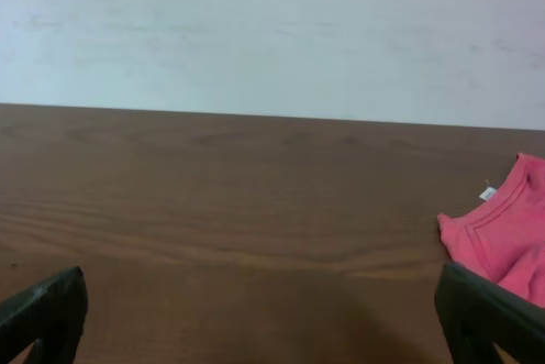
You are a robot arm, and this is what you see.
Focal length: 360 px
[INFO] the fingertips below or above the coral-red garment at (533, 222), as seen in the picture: Below
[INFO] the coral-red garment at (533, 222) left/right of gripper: Right
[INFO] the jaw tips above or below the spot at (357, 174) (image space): Below
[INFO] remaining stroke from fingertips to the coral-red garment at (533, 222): 24 centimetres
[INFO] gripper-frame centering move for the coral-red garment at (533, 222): 28 centimetres right, then 14 centimetres down
